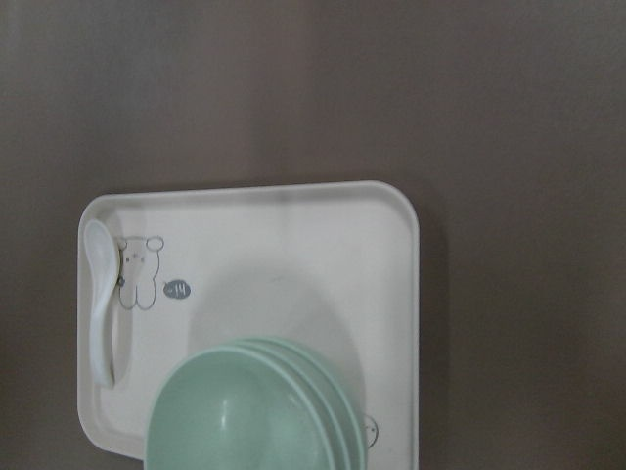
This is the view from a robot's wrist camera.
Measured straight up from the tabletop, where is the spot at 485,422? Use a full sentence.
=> Relative to the tabletop, the height of the spot at 485,422 is 0 millimeters.
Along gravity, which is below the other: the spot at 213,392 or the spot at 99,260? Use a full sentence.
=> Of the spot at 213,392 and the spot at 99,260, the spot at 99,260 is lower.
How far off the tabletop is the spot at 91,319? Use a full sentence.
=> Relative to the tabletop, the height of the spot at 91,319 is 15 millimeters.
